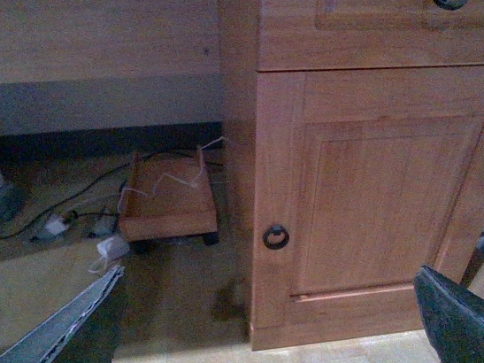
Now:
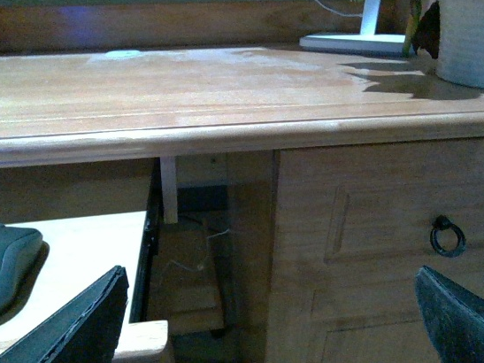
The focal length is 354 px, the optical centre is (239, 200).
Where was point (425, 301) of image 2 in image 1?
on the gripper
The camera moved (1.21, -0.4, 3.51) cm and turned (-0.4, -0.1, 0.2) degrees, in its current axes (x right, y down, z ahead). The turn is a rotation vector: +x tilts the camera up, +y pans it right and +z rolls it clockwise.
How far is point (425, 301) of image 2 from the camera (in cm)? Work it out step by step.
Same point in image 1: it moves with the camera, so can't triangulate
Depth ~ 9.8 cm
